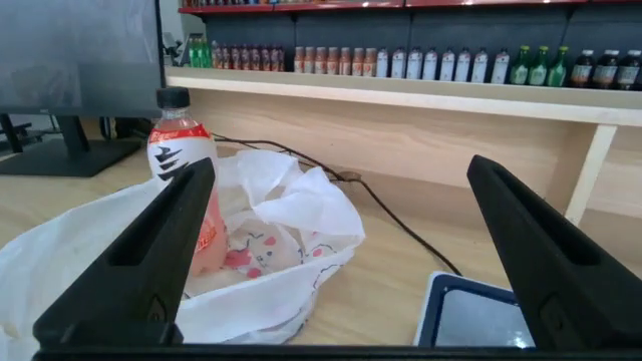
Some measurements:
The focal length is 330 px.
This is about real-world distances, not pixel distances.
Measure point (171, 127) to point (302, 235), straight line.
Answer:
Straight line: 16.5cm.
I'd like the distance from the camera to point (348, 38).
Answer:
209.1cm, roughly.
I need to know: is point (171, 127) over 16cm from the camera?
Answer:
Yes
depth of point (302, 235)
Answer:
34.1cm from the camera.
